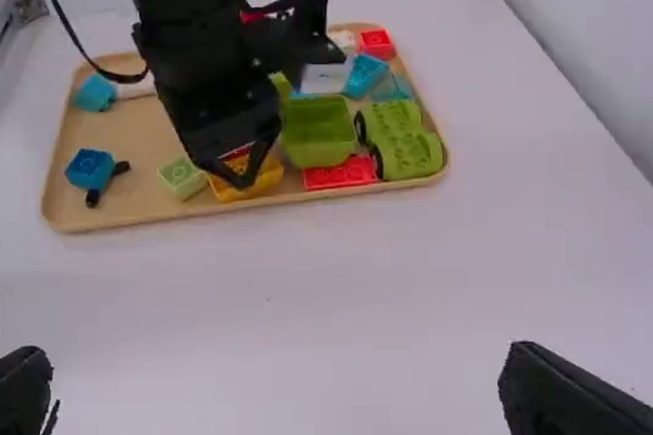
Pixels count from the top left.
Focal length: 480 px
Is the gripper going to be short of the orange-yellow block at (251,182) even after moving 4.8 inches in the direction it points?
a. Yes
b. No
a.
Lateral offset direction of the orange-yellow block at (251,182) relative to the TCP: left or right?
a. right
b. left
b.
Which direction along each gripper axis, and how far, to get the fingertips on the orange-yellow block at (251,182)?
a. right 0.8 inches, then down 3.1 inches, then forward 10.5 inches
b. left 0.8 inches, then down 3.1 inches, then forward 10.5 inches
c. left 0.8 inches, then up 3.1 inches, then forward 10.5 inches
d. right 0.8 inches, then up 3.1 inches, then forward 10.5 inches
b.
